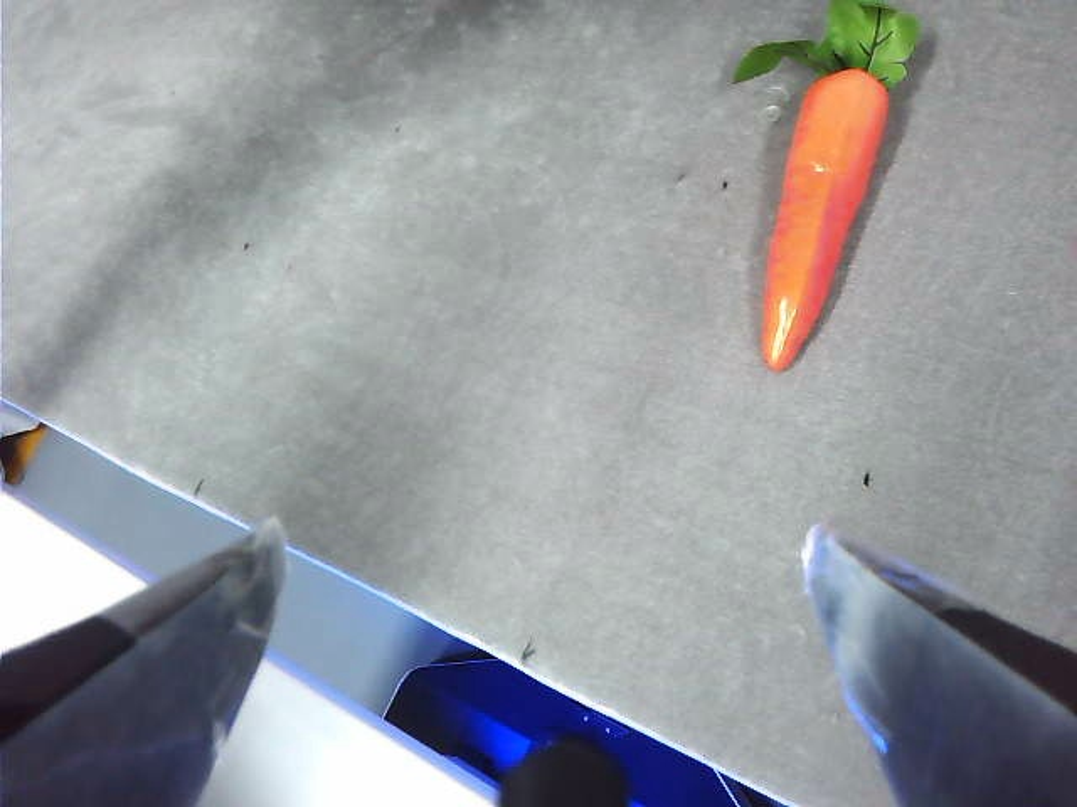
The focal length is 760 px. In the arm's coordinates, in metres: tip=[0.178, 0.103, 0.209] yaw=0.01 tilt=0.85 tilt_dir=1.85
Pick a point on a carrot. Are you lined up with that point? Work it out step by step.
Carrot: at (869, 41)
Spot straight below the gripper: (694, 669)
Gap right in the picture ≈ 0.106 m
Gap up in the picture ≈ 0.267 m
Picture right, in the arm's axes = (cos(yaw), sin(yaw)) = (cos(0.01), sin(0.01)) = (1.000, 0.010)
Picture up, in the arm's axes = (-sin(yaw), cos(yaw)) = (-0.010, 1.000)
Move = gap right × picture right + gap up × picture up = 0.106 × (1.000, 0.010) + 0.267 × (-0.010, 1.000) = (0.103, 0.268) m
Goal = tip + move = (0.178, 0.103) + (0.103, 0.268) = (0.281, 0.371) m
Distance to move = √(0.103² + 0.268²) = 0.287 m
Lined up (within 0.02 m)? 0.287 ≥ 0.02, so no
